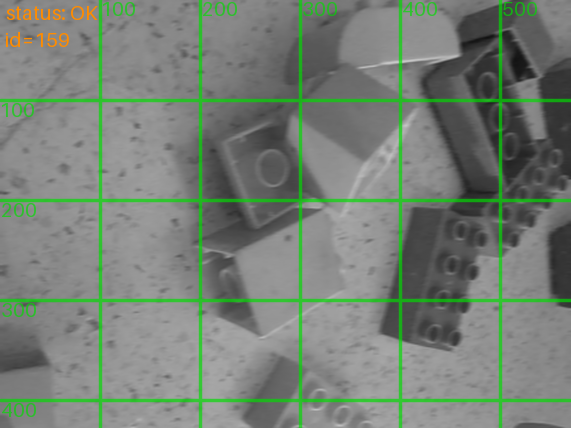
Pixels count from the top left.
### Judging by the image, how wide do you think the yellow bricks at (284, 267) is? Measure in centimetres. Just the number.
3.3

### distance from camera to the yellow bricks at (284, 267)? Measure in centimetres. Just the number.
16.4

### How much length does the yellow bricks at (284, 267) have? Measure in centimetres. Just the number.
5.0

